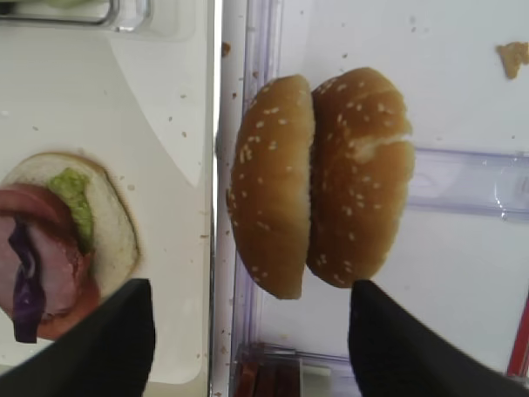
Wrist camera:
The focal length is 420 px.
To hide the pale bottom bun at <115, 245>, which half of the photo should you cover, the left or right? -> left
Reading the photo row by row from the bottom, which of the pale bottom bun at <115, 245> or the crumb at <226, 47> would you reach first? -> the pale bottom bun
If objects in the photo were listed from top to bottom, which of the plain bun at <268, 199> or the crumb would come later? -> the plain bun
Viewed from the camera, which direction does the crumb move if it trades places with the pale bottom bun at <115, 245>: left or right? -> left
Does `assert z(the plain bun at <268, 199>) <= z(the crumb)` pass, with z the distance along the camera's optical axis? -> yes
